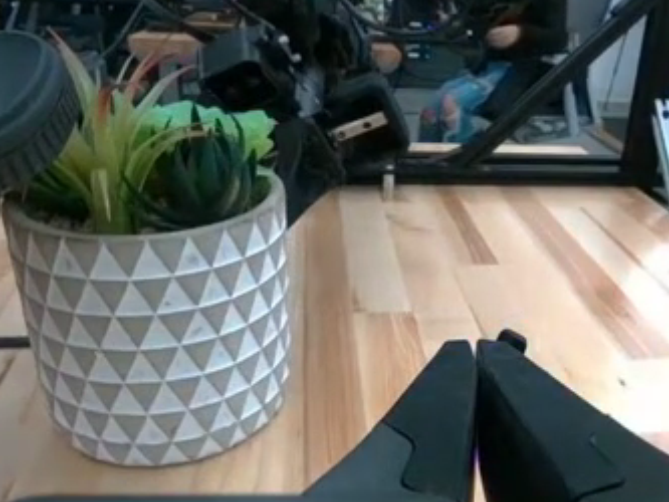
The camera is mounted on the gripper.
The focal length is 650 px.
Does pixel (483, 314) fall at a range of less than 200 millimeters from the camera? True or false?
False
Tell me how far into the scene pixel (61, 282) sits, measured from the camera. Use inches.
About 11.7 inches
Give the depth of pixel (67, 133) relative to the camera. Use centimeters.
About 23.7 centimeters
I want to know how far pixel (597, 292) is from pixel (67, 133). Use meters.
About 0.416 meters
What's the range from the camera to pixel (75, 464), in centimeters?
About 33.7 centimeters
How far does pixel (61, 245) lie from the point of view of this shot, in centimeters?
About 29.1 centimeters
